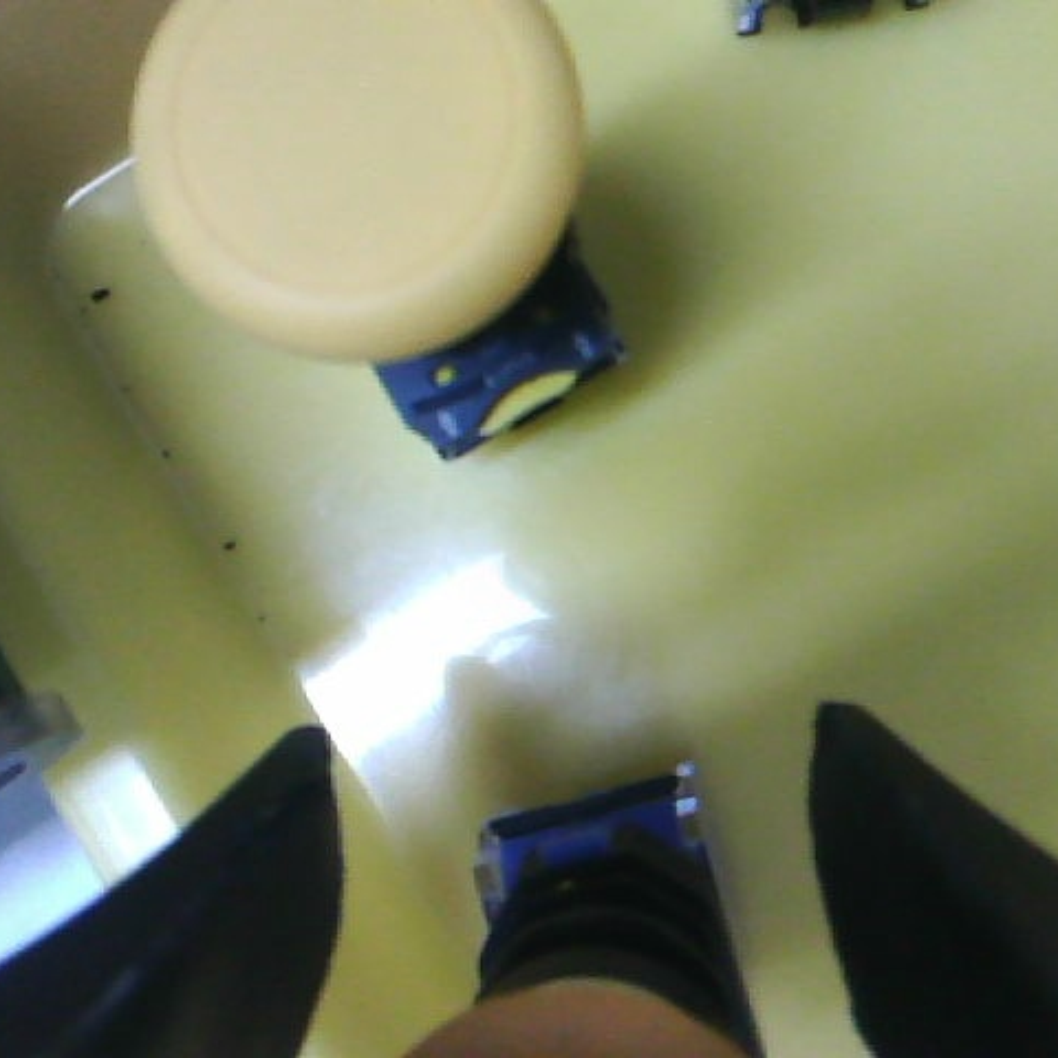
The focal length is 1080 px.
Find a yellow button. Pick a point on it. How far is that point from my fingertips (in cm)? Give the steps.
Where the fingertips would meet: at (592, 801), depth ≈ 11.7 cm
Yellow button: at (358, 166), depth ≈ 9.1 cm
Forward = object depth − fingertip depth = 9.1 − 11.7 = -2.6 cm
Right of the fingertips ≈ -2.0 cm
Down from the fingertips ≈ -6.0 cm
Distance = √(forward² + right² + down²) = √((-2.6)² + (-2.0)² + (-6.0)²) = 6.8 cm
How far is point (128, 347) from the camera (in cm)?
17.0
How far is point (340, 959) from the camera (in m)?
0.147
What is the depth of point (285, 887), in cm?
9.4
